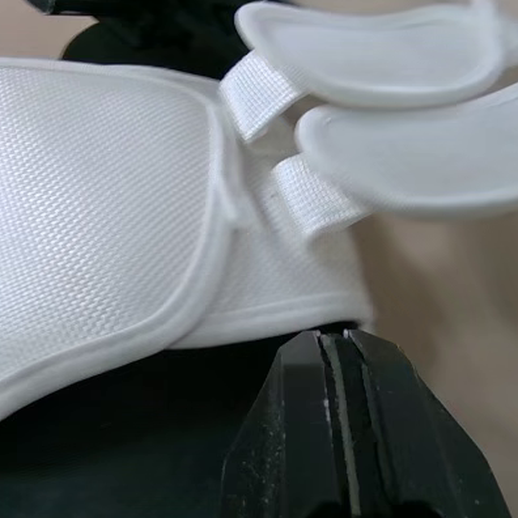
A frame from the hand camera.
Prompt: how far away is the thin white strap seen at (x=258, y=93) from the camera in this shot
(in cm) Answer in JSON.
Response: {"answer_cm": 12.4}

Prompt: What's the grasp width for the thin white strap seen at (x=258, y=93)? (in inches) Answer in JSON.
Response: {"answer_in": 0.6}

